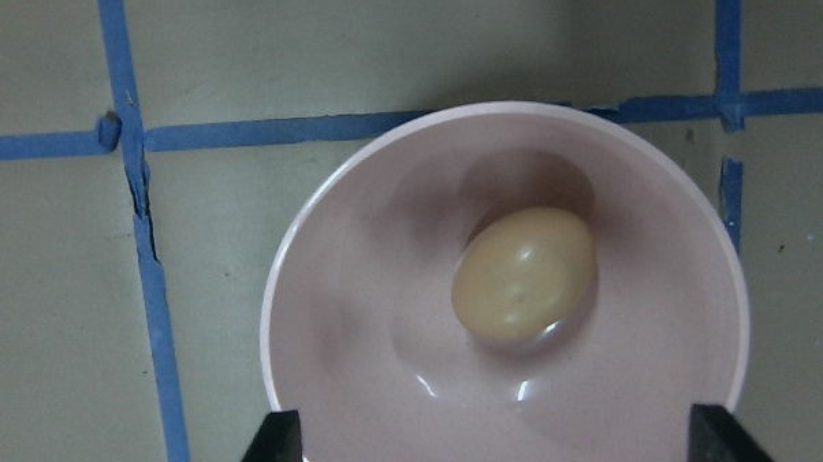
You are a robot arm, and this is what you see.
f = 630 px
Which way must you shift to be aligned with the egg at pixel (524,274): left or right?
Easy: right.
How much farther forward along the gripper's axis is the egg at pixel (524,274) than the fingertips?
The egg at pixel (524,274): 60 mm.
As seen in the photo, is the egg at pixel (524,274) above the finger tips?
Yes.
